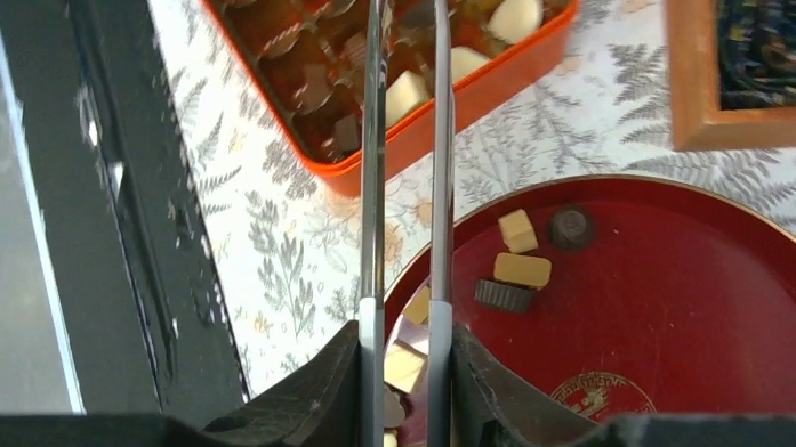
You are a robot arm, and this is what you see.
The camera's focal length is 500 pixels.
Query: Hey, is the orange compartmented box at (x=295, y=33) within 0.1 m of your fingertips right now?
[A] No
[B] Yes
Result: A
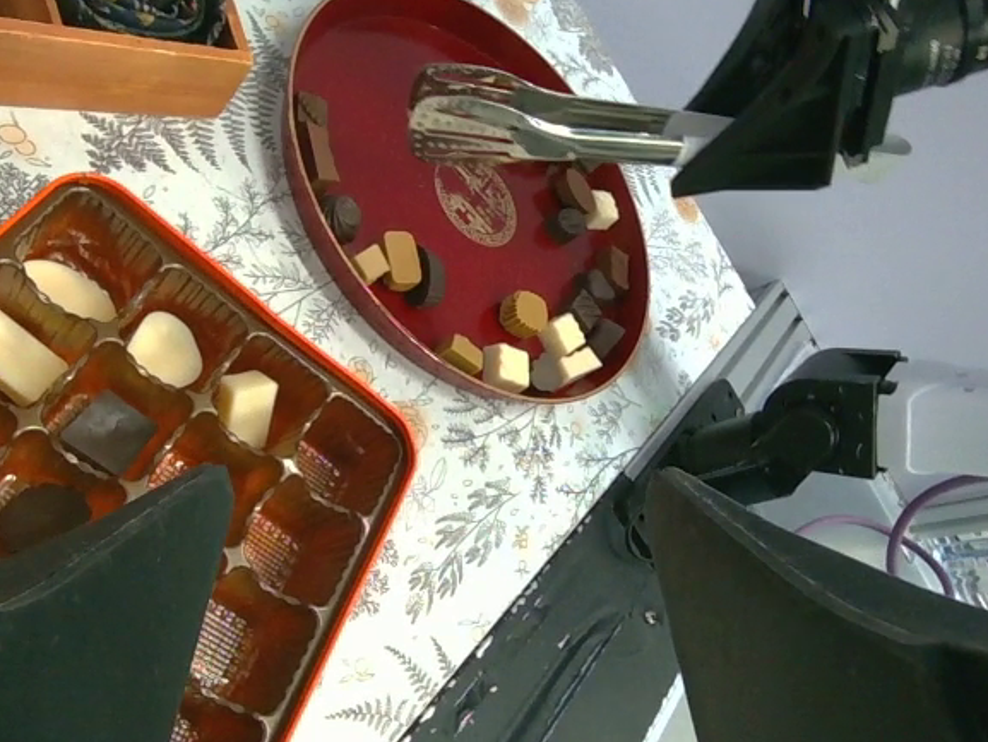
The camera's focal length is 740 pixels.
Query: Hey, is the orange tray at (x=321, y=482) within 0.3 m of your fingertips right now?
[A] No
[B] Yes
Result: B
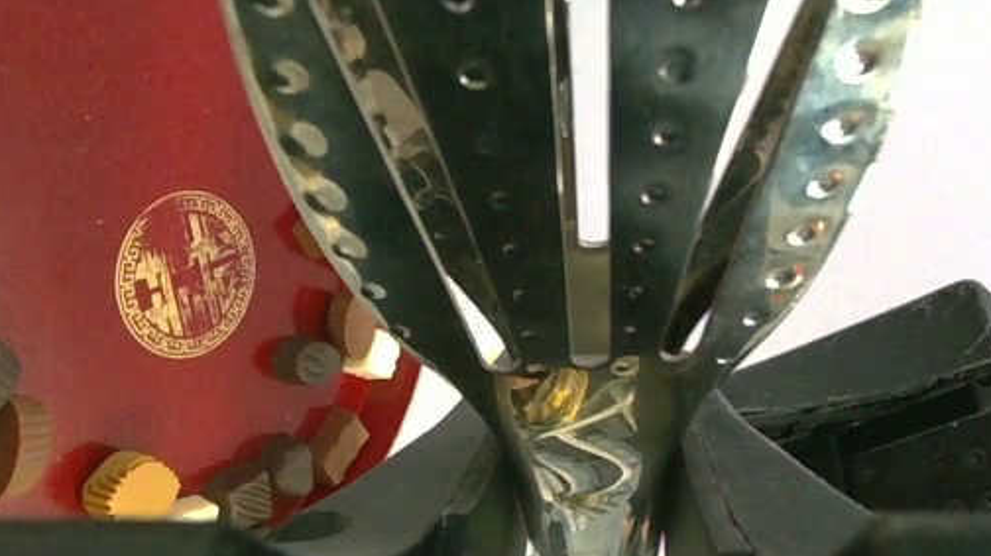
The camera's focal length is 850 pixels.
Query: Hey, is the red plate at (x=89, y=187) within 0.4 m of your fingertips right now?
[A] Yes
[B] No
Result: A
